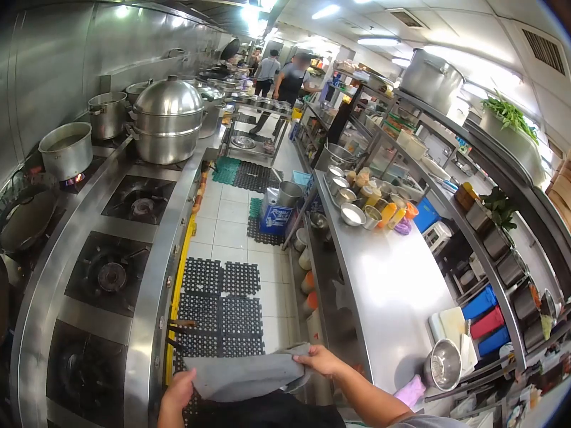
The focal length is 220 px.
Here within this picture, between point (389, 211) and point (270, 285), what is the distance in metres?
1.020

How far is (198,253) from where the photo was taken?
160.2 cm

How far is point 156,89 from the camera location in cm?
82.7

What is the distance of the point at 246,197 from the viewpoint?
2.237m

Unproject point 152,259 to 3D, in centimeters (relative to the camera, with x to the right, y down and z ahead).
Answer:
(-47.4, 16.1, 66.6)

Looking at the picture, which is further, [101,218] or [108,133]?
[108,133]

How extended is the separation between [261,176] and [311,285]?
65.19 inches

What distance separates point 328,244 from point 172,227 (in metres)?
0.980

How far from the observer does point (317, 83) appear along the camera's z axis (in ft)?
14.607

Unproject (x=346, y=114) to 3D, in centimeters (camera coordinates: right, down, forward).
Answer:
(51.8, -83.2, 165.2)

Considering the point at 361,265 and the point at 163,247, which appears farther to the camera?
the point at 361,265

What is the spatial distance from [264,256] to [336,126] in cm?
126.2

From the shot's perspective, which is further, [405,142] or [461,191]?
[405,142]

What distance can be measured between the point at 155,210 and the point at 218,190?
1.391 metres

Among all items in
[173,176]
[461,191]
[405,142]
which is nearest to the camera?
[461,191]

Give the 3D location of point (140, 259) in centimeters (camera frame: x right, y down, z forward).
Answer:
(-51.8, 15.9, 64.6)

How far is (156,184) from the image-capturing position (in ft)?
2.978

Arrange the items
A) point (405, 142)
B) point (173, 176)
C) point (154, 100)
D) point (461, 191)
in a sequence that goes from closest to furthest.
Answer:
point (461, 191) → point (154, 100) → point (405, 142) → point (173, 176)

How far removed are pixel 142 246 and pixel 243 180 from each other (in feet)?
5.982

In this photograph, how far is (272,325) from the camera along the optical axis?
4.508ft

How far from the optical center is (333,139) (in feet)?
5.920

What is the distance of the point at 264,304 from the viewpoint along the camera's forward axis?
57.48 inches

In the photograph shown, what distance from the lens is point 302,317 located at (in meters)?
1.319
